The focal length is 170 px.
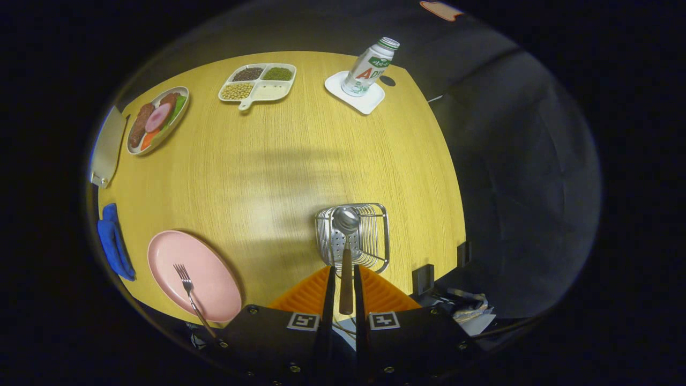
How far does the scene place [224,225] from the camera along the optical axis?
8.67 inches

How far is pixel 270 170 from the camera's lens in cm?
26.7

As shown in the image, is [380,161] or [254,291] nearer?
[254,291]

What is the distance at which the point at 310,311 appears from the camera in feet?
0.245

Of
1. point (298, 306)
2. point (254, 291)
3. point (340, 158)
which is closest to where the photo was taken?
point (298, 306)

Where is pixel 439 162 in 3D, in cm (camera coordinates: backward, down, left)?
(-42.7, -10.5, -25.6)

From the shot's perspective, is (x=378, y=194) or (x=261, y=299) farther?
(x=378, y=194)

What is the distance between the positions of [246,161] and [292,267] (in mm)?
218

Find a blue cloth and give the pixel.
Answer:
(113, 241)

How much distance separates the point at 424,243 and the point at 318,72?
0.563 meters

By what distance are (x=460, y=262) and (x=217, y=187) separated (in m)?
0.611

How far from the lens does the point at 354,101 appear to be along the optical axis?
1.156 ft

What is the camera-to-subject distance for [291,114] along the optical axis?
0.977 ft

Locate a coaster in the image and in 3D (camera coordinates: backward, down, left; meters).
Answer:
(370,101), at (-0.371, -0.268, -0.055)

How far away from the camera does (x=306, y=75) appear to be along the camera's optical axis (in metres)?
0.329

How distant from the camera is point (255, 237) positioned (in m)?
0.236

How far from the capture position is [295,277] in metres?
0.244

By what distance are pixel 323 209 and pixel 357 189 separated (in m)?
0.081

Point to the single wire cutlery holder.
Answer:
[370, 236]

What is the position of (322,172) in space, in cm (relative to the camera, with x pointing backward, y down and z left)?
(-29.9, -4.4, 4.4)
